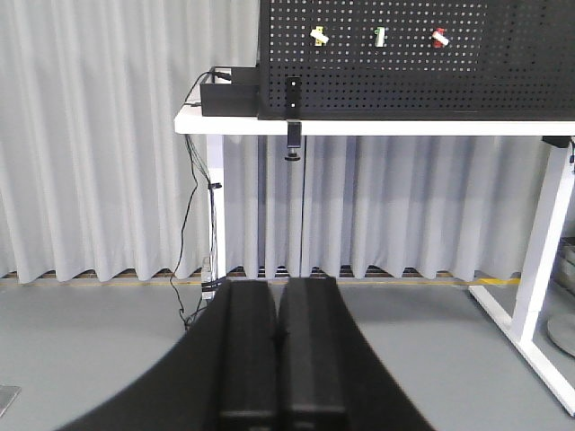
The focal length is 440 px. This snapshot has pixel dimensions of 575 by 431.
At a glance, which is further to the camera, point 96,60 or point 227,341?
point 96,60

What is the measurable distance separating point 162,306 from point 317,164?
0.824 metres

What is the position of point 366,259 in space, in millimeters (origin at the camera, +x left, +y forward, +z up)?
(-388, 1928, -277)

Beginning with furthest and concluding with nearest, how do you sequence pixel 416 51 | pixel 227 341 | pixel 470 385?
pixel 470 385
pixel 416 51
pixel 227 341

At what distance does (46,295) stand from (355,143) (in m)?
1.376

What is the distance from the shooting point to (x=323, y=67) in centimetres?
94.9

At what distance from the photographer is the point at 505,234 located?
6.342 ft

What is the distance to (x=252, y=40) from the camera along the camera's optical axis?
1579mm

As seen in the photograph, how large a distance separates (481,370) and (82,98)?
66.12 inches

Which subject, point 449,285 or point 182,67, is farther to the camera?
point 449,285

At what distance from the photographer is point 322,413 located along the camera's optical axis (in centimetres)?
7.1

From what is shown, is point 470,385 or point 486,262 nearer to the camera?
point 470,385

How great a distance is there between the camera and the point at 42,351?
148.9 cm

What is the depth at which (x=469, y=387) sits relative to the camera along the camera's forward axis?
4.641 ft

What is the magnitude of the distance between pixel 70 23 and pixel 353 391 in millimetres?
1734

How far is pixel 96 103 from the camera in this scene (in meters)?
1.657

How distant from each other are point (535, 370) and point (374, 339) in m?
0.526

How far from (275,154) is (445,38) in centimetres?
88.6

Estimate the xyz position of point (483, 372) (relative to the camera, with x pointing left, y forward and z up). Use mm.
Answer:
(-687, 1481, -587)

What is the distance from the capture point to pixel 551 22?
3.122 ft

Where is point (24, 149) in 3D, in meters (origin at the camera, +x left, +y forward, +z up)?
(0.960, 1.701, 0.176)

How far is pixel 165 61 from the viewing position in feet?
5.215

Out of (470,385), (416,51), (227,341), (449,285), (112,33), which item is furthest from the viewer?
(449,285)
